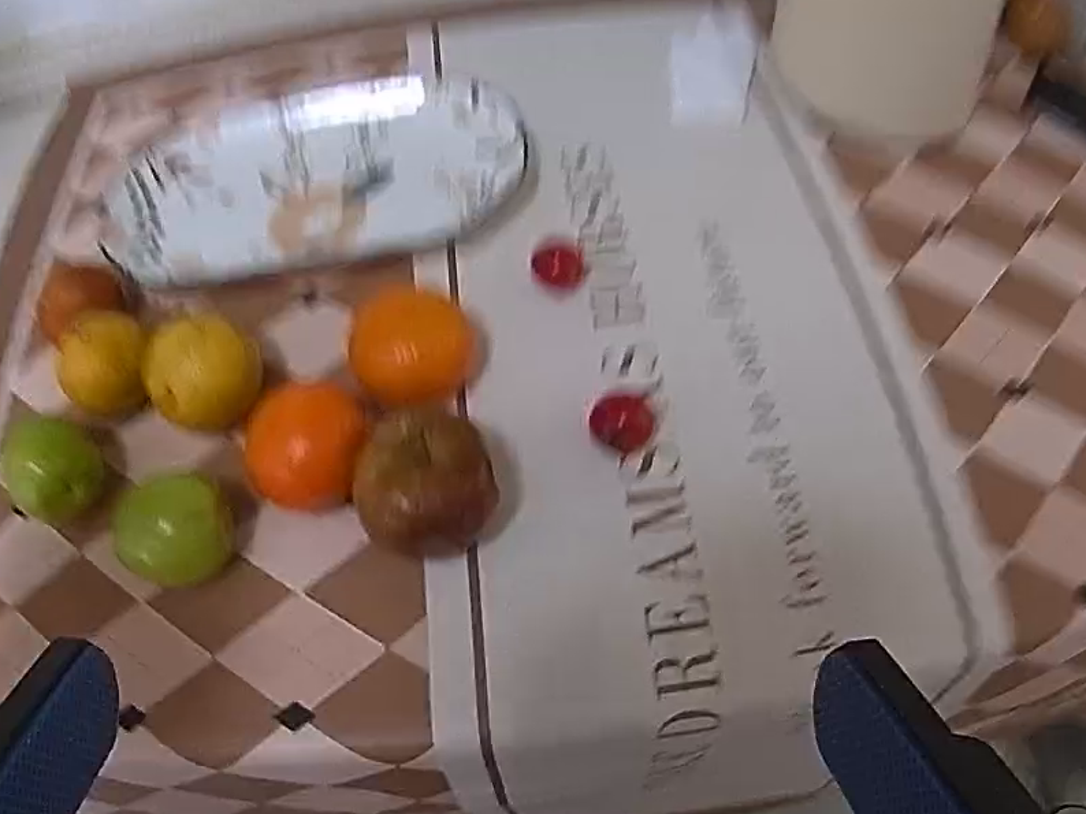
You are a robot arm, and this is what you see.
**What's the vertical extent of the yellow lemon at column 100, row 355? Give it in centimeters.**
5.2 centimeters

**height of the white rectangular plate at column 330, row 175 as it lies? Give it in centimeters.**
2.0 centimeters

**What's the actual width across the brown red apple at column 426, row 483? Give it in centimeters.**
6.1 centimeters

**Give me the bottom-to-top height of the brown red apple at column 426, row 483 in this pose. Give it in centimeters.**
5.3 centimeters

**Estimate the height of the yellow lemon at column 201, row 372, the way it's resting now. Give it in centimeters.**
5.2 centimeters

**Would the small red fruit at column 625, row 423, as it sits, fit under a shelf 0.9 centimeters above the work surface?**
No

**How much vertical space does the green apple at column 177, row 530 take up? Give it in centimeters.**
4.0 centimeters

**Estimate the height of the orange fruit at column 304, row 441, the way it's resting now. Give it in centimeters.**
4.5 centimeters

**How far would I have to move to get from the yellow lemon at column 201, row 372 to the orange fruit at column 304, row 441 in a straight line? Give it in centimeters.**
7.0 centimeters

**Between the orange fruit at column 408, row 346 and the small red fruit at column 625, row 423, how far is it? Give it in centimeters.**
10.9 centimeters

